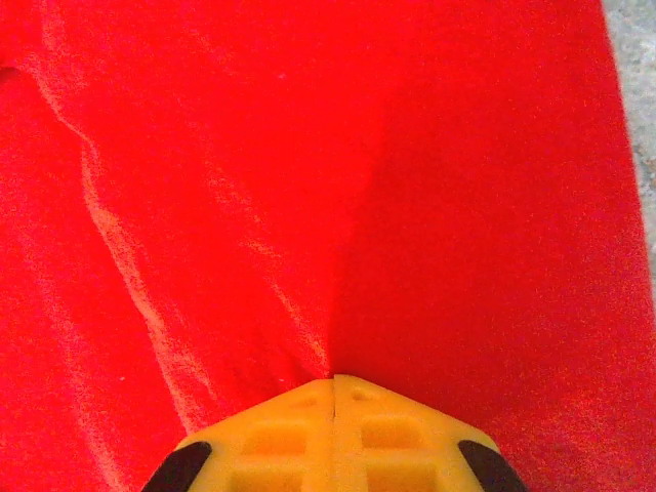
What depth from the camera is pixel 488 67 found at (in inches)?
3.10

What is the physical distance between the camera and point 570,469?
0.281ft

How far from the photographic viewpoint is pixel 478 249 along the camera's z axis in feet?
0.276

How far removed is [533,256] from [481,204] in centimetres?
1.5

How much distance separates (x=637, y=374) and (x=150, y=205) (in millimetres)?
112

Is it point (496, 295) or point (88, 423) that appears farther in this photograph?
point (88, 423)

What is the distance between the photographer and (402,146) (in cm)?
8.4

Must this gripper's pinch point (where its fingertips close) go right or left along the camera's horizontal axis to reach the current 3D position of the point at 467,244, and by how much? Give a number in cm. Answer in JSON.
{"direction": "right", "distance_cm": 2.8}

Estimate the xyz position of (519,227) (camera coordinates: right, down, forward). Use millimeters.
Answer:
(39, -4, 82)

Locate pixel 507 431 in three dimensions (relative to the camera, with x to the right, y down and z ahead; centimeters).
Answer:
(3.9, 4.0, 8.6)

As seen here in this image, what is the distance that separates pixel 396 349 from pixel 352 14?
0.232 ft

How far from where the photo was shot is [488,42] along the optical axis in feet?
0.255

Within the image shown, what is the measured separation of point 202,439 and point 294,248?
0.041 m

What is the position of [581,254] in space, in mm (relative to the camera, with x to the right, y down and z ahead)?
(51, 2, 80)

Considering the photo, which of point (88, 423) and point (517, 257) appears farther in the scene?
point (88, 423)

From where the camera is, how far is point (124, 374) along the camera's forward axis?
0.104 meters

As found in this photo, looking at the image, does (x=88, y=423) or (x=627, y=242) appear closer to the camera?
(x=627, y=242)

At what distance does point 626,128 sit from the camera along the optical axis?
77mm

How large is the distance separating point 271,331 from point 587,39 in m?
0.088

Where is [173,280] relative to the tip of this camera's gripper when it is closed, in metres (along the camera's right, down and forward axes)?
(-0.038, -0.027, 0.002)

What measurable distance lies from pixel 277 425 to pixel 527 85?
0.263ft

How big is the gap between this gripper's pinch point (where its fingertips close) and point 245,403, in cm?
2.1

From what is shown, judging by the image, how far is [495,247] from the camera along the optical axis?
0.274 feet

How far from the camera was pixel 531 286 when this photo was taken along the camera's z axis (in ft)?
0.272

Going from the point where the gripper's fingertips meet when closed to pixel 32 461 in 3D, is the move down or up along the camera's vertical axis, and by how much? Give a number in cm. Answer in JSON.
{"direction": "down", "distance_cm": 2.4}
